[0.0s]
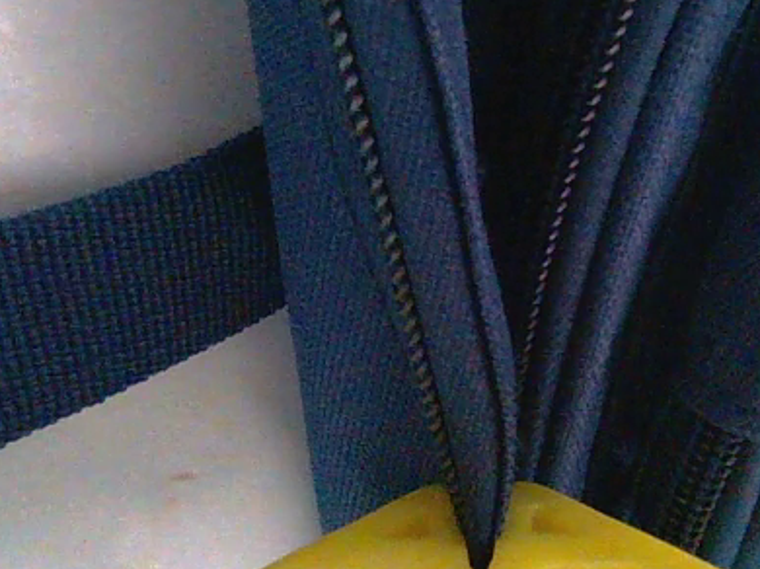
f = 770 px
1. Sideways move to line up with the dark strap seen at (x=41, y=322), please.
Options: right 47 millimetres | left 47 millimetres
left 47 millimetres
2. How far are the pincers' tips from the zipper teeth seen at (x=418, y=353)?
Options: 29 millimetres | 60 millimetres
29 millimetres
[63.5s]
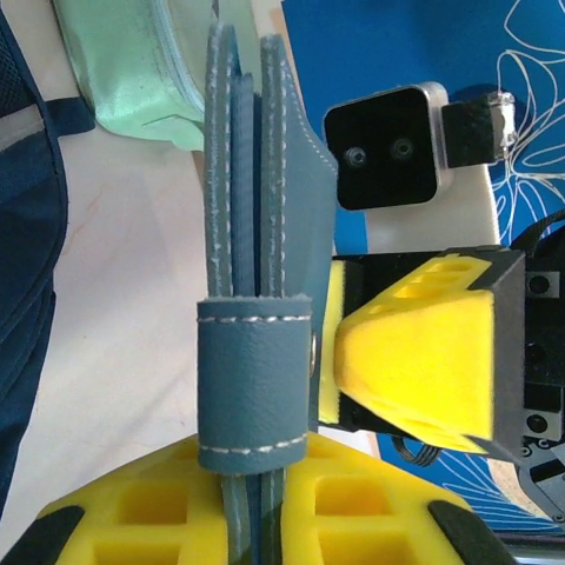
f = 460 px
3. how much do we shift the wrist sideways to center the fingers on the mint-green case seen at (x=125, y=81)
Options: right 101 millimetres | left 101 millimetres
left 101 millimetres
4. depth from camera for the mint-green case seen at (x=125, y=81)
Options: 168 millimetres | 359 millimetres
359 millimetres
